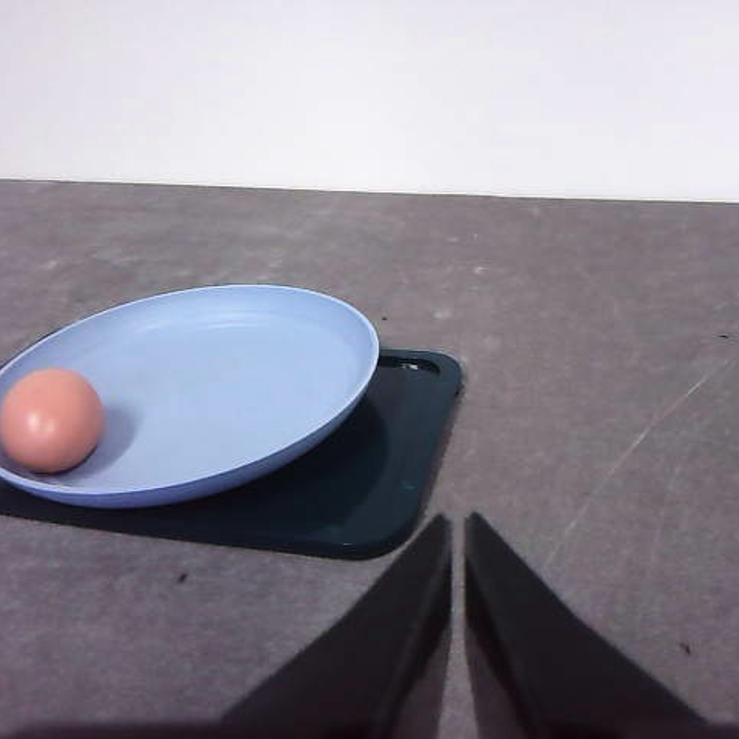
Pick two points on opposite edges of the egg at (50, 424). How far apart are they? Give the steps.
Actual span ≈ 5.0 cm
Edges: (50, 368), (50, 471)
Apparent span = 471 - 368 = 103 px
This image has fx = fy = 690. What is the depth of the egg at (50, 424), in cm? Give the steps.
Distance from the camera = focal length × actual span / apparent span = 690 × 5.0 / 103 = 33.5 cm
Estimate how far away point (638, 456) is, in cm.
34.7
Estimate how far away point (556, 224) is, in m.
0.64
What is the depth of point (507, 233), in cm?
62.4
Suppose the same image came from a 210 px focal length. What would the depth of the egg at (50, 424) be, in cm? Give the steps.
Distance from the camera = focal length × actual span / apparent span = 210 × 5.0 / 103 = 10.2 cm
